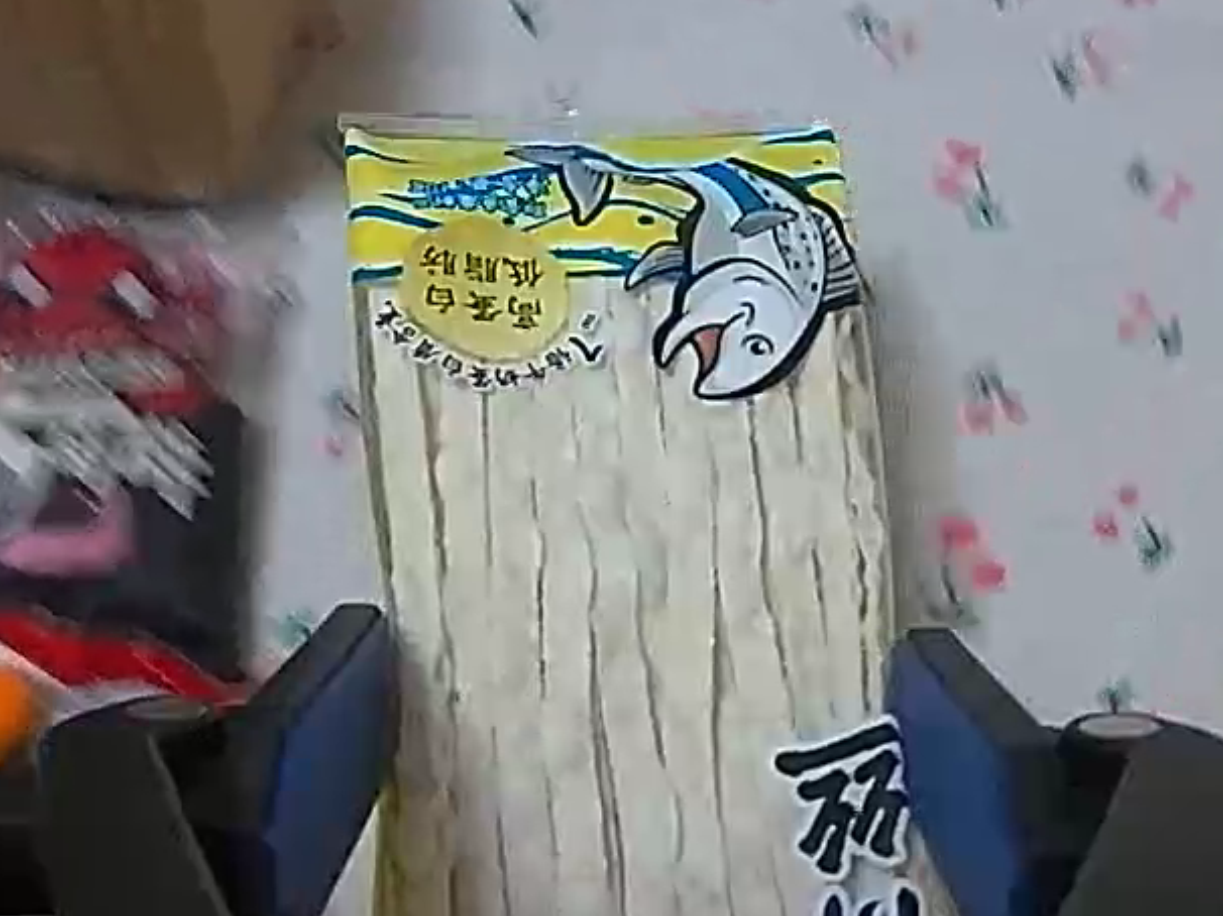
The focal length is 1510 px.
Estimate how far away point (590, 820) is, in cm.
13.9
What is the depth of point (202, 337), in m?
0.23
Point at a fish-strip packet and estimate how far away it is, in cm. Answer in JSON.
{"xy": [626, 511], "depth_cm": 15.1}
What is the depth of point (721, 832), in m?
0.14
